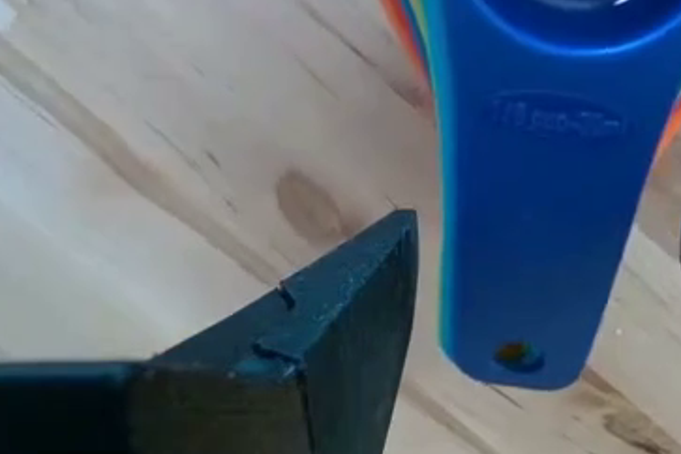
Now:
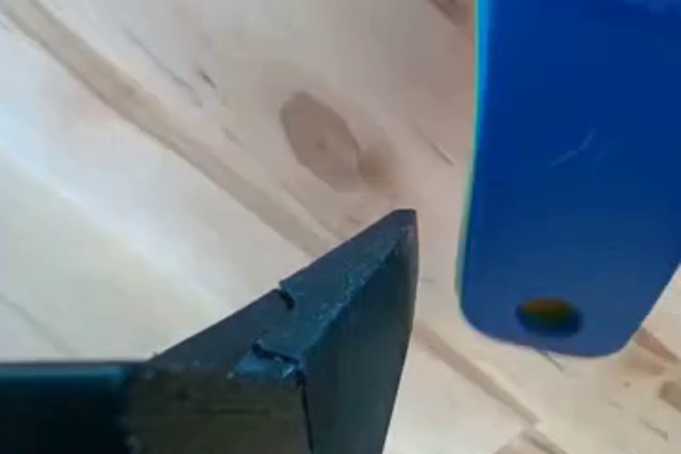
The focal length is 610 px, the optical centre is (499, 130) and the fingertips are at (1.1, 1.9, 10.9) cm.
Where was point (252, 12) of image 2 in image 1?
[254, 107]
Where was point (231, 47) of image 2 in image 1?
[235, 135]
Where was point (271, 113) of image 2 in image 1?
[267, 188]
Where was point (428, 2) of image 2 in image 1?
[396, 95]
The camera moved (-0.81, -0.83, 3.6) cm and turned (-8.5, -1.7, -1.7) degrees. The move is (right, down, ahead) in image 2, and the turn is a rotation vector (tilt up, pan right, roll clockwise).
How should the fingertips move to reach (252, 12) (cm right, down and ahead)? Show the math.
Match in image 1: (254, 107)
Lens distortion: small
Corrected for the turn = (254, 107) rotated by (8.5, 1.7, 1.7) degrees = (273, 9)
Shift in x = 273 - 252 = 21 px
Pixels from centre = 273 - 499 = -226 px
Depth = (focal length × move right - pixels from centre × move ahead) / shift = (610 × (-0.81) - (-226) × 3.6) / 21 = (-494.1 - (-813.6)) / 21 = 319.5 / 21 = 15.2 cm
Right of the camera = (x - centre x) × depth / focal length = (252 - 499) × 15.2 / 610 = -6.2 cm
Down from the camera = (y - centre y) × depth / focal length = (12 - 130) × 15.2 / 610 = -2.9 cm
Offset = (right, down, depth) - fingertips = (-6.2, -2.9, 15.2) - (1.1, 1.9, 10.9) = (-7.3, -4.8, 4.3) cm
Between the fingers? no
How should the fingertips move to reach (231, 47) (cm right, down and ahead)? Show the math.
Match in image 1: (235, 135)
Lens distortion: small
Corrected for the turn = (235, 135) rotated by (8.5, 1.7, 1.7) degrees = (255, 37)
Shift in x = 255 - 231 = 24 px
Pixels from centre = 255 - 499 = -244 px
Depth = (focal length × move right - pixels from centre × move ahead) / shift = (610 × (-0.81) - (-244) × 3.6) / 24 = (-494.1 - (-878.4)) / 24 = 384.3 / 24 = 16.0 cm
Right of the camera = (x - centre x) × depth / focal length = (231 - 499) × 16.0 / 610 = -7.0 cm
Down from the camera = (y - centre y) × depth / focal length = (47 - 130) × 16.0 / 610 = -2.2 cm
Offset = (right, down, depth) - fingertips = (-7.0, -2.2, 16.0) - (1.1, 1.9, 10.9) = (-8.1, -4.1, 5.1) cm
Between the fingers? no
